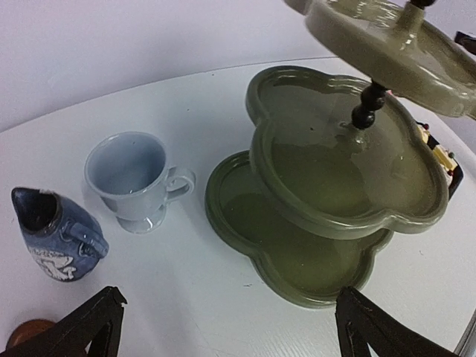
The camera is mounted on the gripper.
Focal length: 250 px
The cup at [128, 171] lies ahead of the gripper tips, along the gripper axis, by 19.2 centimeters.
For the fingers to line up with the small blue jug, the hand should shift 16.1 centimeters to the left.
Relative to the gripper, the cup at [128, 171] is on the left.
The fingertips would draw even with the small blue jug after a forward move of 9.4 centimeters.
